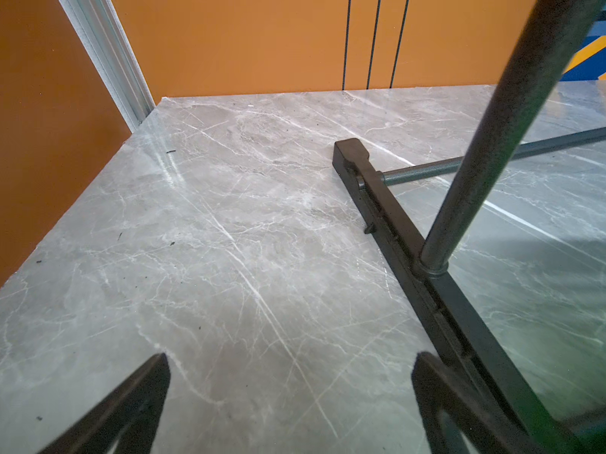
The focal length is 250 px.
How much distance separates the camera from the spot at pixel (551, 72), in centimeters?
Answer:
Roughly 8.4 centimeters.
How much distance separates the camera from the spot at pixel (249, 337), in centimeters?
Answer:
Roughly 17.0 centimeters.
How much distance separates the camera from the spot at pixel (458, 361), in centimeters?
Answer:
Roughly 14.6 centimeters.
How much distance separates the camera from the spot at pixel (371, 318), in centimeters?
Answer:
Roughly 17.6 centimeters.
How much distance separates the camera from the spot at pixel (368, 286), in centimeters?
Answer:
Roughly 19.0 centimeters.
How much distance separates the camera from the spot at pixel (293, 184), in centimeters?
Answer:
Roughly 26.4 centimeters.
